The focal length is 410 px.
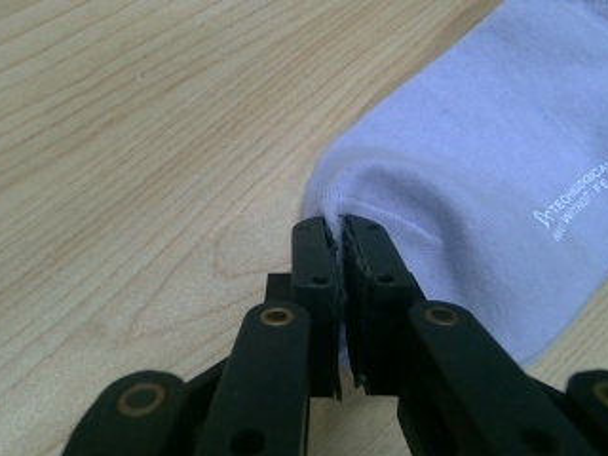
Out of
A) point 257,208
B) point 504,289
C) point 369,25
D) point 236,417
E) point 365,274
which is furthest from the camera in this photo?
point 369,25

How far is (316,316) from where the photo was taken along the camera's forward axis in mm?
76

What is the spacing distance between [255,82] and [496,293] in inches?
3.76

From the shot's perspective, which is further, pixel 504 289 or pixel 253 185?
pixel 253 185

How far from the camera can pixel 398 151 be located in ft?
0.37

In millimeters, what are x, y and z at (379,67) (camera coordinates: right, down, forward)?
(26, -55, 143)

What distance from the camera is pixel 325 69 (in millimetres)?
140

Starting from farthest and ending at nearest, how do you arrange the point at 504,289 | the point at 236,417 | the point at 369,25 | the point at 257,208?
the point at 369,25 → the point at 257,208 → the point at 504,289 → the point at 236,417

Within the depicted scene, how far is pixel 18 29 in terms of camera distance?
0.426ft

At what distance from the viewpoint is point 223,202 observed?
121 mm

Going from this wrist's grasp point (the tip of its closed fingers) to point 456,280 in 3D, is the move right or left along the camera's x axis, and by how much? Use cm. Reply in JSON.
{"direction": "right", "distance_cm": 3.2}

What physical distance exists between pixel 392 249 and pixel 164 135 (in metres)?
0.08

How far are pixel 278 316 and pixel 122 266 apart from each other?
0.201 feet

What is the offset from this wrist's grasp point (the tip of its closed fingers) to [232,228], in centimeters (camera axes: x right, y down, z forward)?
(-2.7, -0.7, 0.5)

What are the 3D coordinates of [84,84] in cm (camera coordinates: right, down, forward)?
(-6.9, -4.5, 12.7)

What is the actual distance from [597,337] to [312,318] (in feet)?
0.32

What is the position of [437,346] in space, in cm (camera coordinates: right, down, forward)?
(2.0, 1.8, 6.2)

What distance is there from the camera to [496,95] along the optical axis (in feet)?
0.43

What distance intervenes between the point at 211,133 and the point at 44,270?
61mm

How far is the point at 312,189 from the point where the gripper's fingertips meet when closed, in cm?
2.0

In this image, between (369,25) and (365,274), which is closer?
(365,274)

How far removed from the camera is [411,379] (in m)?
0.07

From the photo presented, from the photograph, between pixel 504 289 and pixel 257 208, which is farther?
pixel 257 208

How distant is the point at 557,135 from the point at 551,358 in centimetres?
6.7

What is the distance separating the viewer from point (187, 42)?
0.448 feet

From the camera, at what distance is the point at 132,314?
0.11m

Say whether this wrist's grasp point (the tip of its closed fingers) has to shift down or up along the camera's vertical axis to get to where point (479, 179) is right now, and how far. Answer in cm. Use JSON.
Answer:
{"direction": "up", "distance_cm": 2.1}
